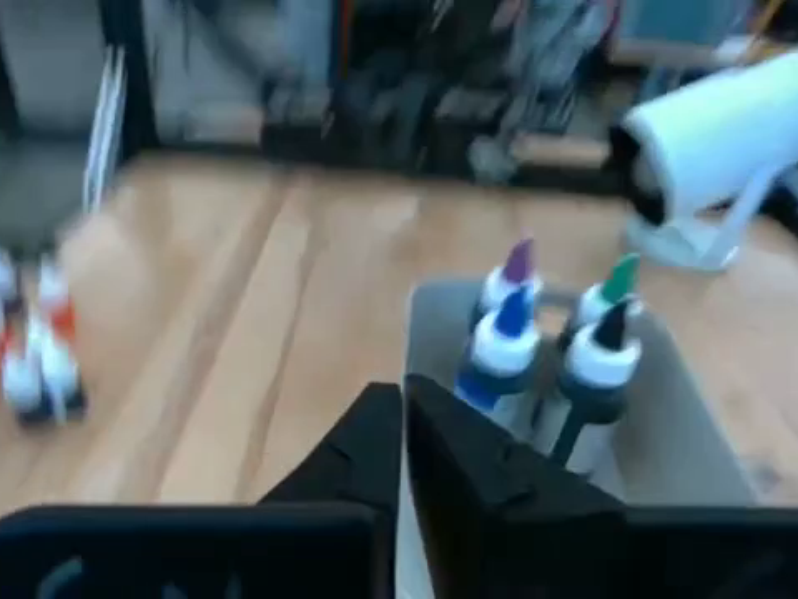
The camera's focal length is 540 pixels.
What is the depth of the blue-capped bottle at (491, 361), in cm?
24.6
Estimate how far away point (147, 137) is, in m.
0.624
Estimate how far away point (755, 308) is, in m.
0.455
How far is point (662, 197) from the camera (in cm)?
46.6
